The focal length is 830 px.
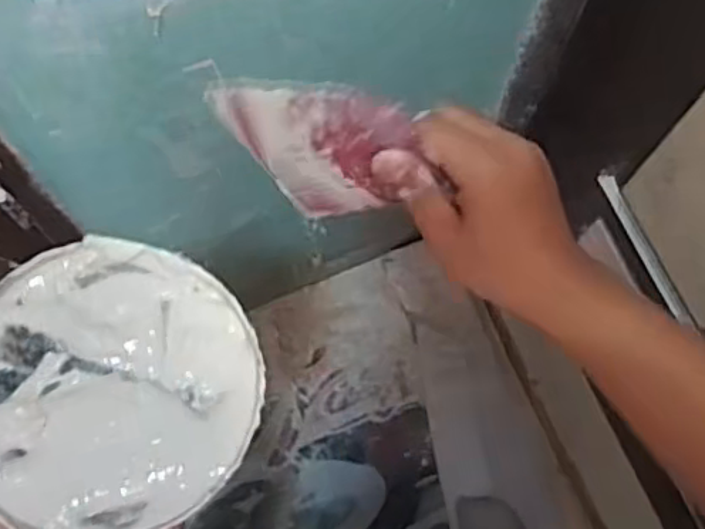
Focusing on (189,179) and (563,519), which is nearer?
(189,179)

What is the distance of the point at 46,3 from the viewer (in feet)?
2.02

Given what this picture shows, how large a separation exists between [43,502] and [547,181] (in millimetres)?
314

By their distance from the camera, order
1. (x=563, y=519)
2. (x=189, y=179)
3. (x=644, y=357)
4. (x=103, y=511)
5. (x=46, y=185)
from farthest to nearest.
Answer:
(x=563, y=519), (x=189, y=179), (x=46, y=185), (x=644, y=357), (x=103, y=511)

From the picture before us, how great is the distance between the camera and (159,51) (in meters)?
0.73

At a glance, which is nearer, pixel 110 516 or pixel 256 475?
pixel 110 516

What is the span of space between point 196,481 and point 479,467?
112.8 cm

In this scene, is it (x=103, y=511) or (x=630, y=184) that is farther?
(x=630, y=184)

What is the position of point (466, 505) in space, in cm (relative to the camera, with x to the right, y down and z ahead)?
(19.8, 41.8, 144.2)

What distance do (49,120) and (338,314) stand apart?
33.35 inches

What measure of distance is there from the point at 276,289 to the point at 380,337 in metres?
0.21

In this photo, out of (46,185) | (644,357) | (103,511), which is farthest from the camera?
(46,185)

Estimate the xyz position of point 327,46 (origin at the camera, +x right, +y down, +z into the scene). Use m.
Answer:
(-0.025, -0.215, 0.814)

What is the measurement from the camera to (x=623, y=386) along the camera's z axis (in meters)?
0.46

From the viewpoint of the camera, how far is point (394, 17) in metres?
0.83

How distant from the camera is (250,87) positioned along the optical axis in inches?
17.19

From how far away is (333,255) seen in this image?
4.702 feet

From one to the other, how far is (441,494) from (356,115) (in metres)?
1.14

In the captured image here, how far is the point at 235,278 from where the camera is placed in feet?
4.79

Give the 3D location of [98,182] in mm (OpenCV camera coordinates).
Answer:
(-280, -90, 906)

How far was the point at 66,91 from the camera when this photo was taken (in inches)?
28.65

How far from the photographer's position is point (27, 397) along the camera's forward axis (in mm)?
413

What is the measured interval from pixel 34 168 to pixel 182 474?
0.52 m
